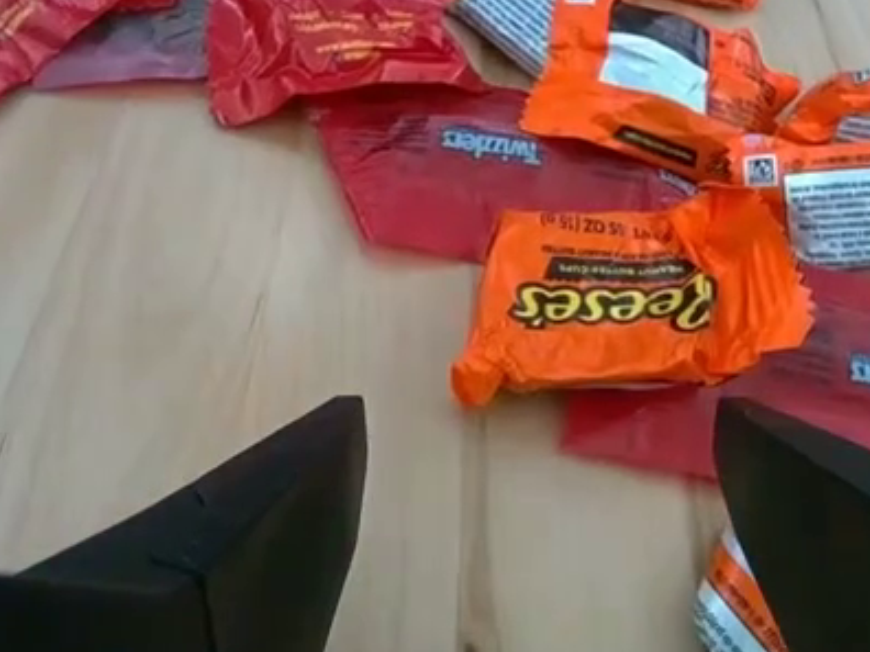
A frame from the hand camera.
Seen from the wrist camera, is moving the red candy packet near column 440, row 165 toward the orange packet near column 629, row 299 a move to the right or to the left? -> Right.
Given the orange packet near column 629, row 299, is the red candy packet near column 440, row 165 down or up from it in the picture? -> Up.
